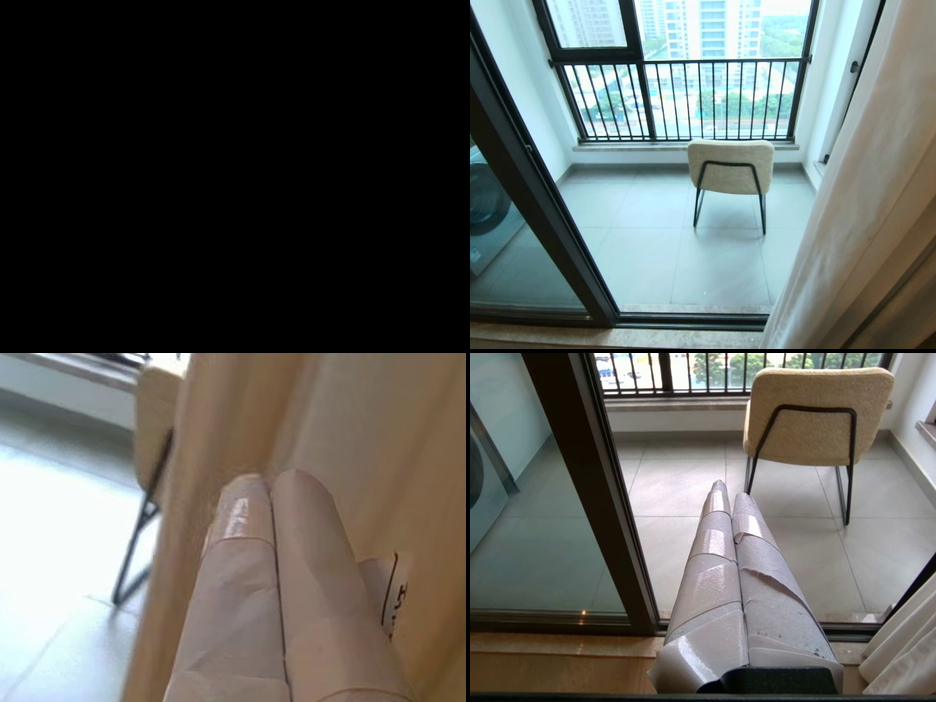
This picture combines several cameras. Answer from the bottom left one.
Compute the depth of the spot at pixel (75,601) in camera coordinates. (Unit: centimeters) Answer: approximately 185.9 centimeters
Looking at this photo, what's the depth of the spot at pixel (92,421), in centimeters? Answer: approximately 258.0 centimeters
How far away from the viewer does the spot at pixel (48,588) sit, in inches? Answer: approximately 74.1 inches
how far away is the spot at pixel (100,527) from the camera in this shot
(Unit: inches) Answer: approximately 84.4 inches
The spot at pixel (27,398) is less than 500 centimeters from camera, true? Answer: yes
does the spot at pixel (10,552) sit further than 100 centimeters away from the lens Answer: yes
